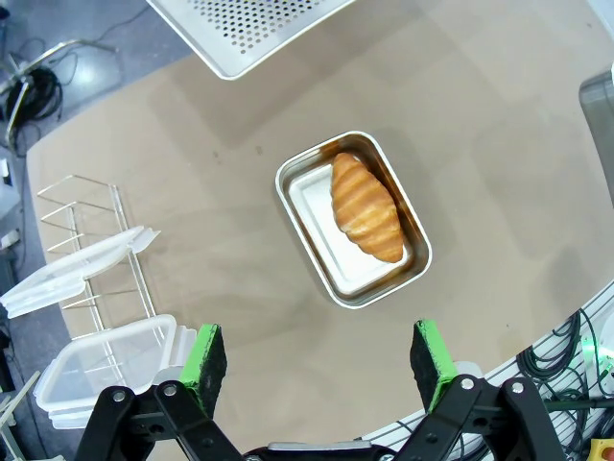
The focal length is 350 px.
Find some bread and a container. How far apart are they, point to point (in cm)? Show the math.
Bread: at (363, 204), depth ~ 39.0 cm
Container: at (357, 279), depth ~ 42.7 cm
Offset across the image ~ 9.0 cm
Depth offset = 42.7 - 39.0 = 3.7 cm
Distance = sqrt(offset across the image**2 + depth offset**2) = sqrt(9.0**2 + 3.7**2) = 9.7 cm
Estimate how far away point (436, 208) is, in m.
0.435
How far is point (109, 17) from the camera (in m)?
1.419
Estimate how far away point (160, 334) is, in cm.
38.1
